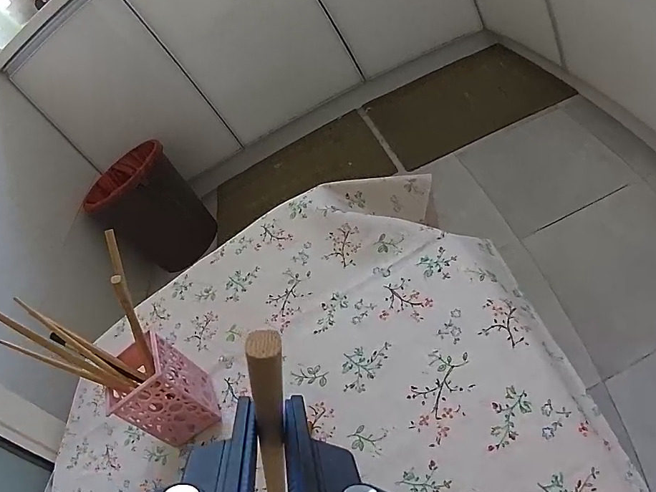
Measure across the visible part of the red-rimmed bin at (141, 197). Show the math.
Real span ≈ 21.7 cm
Opposite edges: (125, 239), (187, 182)
Span in the image = √((187 - 125)² + (239 - 182)²) = 84 px
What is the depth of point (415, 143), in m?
0.972
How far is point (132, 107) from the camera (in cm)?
110.3
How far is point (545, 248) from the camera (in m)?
0.637
